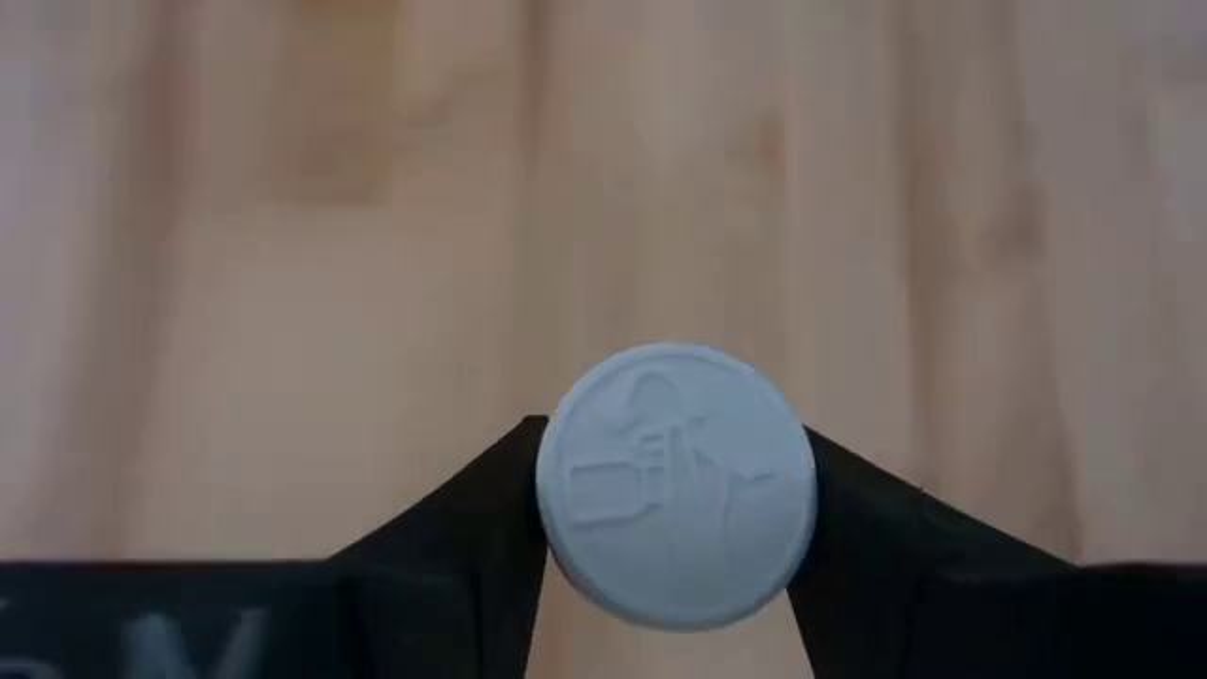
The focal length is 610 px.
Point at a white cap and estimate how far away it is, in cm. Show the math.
Pixel: (676, 474)
Opposite edges: (676, 346), (676, 629)
Span in the image = 629 - 346 = 283 px
Real span ≈ 3.7 cm
Depth = focal length * real span / span in the image = 610 * 3.7 / 283 = 8.0 cm
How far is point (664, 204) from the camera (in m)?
0.212
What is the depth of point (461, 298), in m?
0.202
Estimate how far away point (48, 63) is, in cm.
21.5
